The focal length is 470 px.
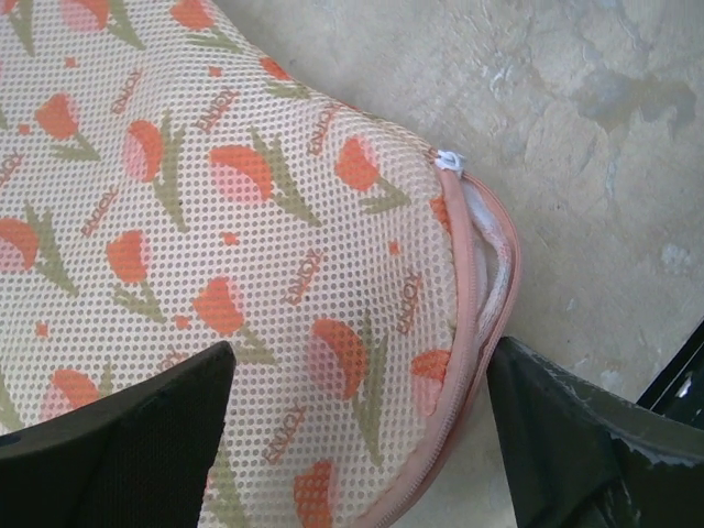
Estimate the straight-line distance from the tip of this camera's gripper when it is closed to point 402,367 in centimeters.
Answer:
1.7

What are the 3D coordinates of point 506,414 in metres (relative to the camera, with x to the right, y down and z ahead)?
(0.042, 0.041, 0.124)

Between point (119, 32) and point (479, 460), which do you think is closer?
point (479, 460)

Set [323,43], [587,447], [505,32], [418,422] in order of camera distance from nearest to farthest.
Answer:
[587,447]
[418,422]
[505,32]
[323,43]

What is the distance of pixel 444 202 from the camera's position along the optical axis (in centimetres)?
15.8

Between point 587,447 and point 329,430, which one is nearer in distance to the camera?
point 587,447

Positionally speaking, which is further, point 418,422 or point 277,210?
point 277,210

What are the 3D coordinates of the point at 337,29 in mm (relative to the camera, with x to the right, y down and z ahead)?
(-7, -120, 244)

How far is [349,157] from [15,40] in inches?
6.74

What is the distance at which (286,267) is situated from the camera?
18.2cm

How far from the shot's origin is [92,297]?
0.187 metres

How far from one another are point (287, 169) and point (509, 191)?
9.6cm

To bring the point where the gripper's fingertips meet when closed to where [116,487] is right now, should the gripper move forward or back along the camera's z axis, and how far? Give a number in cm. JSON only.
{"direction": "back", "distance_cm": 6.4}

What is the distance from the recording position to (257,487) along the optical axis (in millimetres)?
159

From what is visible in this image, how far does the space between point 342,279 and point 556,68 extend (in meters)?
0.137

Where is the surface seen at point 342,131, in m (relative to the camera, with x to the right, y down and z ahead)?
(-0.003, -0.050, 0.181)

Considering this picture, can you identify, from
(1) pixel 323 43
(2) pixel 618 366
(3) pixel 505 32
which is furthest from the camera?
(1) pixel 323 43

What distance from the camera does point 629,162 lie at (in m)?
0.189

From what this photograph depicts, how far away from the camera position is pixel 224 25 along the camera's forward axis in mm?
214

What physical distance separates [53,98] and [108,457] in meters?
0.196

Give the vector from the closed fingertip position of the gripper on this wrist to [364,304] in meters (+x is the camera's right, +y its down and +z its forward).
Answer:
(0.000, -0.012, 0.020)

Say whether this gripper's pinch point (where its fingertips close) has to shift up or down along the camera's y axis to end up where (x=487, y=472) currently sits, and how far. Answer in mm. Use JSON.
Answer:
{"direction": "down", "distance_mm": 60}

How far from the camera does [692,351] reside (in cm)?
17.1

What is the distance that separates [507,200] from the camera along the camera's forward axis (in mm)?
203

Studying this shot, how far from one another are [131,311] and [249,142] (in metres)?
0.079

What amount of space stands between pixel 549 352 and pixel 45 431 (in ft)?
0.558

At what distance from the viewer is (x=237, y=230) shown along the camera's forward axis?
0.619 feet
